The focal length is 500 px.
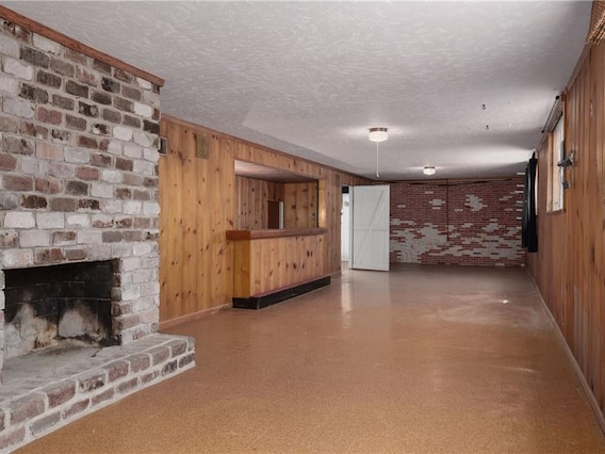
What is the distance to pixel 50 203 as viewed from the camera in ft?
9.91

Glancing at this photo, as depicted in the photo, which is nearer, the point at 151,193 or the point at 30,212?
the point at 30,212

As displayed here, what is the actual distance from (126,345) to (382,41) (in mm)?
2681

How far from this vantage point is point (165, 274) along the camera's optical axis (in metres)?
5.40

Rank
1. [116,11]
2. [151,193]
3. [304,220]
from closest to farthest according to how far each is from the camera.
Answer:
[116,11], [151,193], [304,220]

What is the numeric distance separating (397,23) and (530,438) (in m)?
2.33

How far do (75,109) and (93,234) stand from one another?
0.81m

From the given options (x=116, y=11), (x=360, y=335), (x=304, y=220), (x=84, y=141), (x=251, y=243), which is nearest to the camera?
(x=116, y=11)

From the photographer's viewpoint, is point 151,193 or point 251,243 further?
point 251,243

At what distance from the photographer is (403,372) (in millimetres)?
3714

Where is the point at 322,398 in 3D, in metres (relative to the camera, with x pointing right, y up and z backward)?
(0.12, -1.08, -3.18)

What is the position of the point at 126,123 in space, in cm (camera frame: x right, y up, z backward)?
(-126, 74, -361)

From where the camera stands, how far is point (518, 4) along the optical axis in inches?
102

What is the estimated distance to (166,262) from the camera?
17.8 feet

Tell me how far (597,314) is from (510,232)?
9928 millimetres

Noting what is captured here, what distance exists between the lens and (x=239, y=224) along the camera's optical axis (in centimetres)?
1051

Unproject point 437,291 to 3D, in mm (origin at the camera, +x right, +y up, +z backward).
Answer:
(2125, -1016, -7940)

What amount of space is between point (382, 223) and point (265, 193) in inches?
106

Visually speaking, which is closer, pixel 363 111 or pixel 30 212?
pixel 30 212

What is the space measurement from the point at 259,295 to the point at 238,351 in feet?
7.58

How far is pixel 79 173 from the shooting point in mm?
3224

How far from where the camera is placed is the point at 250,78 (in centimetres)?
394

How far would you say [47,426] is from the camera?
105 inches
